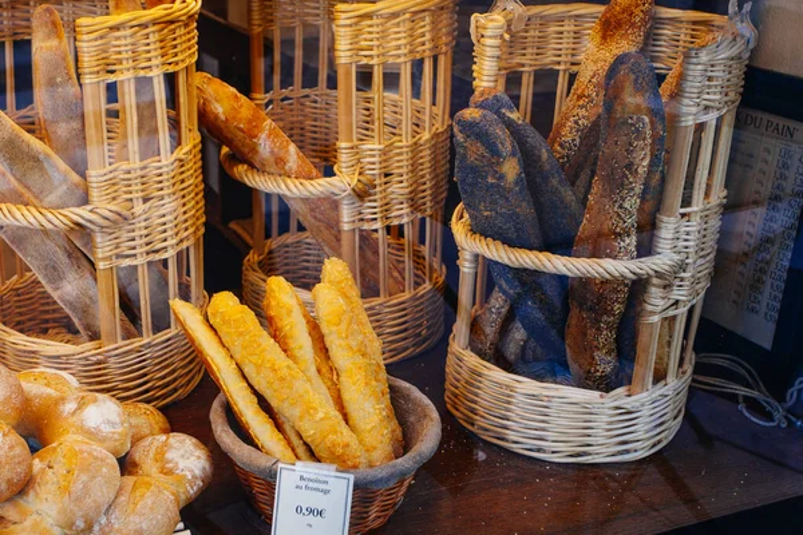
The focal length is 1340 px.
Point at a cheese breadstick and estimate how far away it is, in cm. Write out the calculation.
Location: (284, 383)
Opposite edges: (212, 298), (356, 467)
Span in pixels = sqrt((356 - 212)**2 + (467 - 298)**2) = 222 px
True span ~ 24.8 cm
Distance = focal length * true span / span in pixels = 1340 * 24.8 / 222 = 149.7 cm
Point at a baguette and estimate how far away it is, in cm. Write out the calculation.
Location: (612, 224)
Opposite edges: (585, 387), (636, 55)
Span in pixels = sqrt((636 - 585)**2 + (387 - 55)**2) = 336 px
True span ~ 38.9 cm
Distance = focal length * true span / span in pixels = 1340 * 38.9 / 336 = 155.1 cm
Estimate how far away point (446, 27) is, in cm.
179.6
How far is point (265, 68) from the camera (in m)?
1.960
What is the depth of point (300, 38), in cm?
193.1
